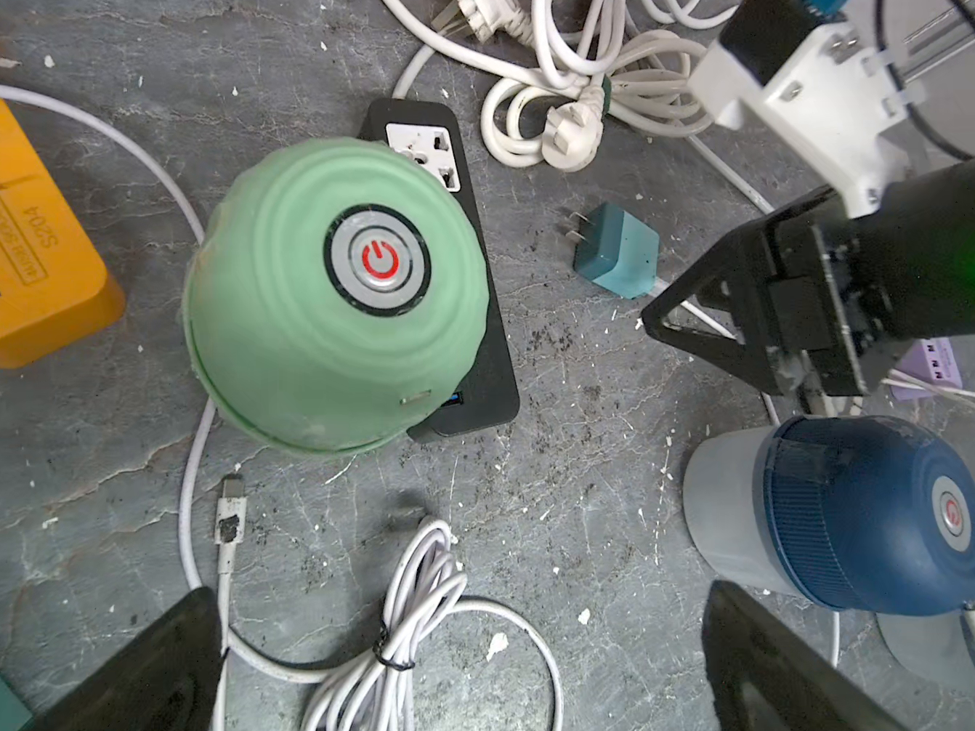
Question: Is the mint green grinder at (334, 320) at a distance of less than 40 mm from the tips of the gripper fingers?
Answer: No.

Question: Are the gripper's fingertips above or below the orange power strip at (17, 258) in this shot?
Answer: In the shot, the gripper's fingertips are below the orange power strip at (17, 258).

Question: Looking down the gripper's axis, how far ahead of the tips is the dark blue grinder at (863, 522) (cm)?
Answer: 9.4 cm forward.

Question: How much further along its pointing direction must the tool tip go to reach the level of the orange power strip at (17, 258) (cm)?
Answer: It's 9.8 cm.

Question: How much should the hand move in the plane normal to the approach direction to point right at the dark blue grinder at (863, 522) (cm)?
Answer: The sideways and vertical offset from the gripper's axis to the dark blue grinder at (863, 522) is 17.4 cm to the right and 7.3 cm down.

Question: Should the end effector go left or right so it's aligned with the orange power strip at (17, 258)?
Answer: Left, judging by the image.

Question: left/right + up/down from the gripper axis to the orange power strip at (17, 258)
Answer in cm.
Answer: Move the gripper 15.2 cm to the left and 3.7 cm up.

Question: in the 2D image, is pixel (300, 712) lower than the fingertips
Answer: Yes.

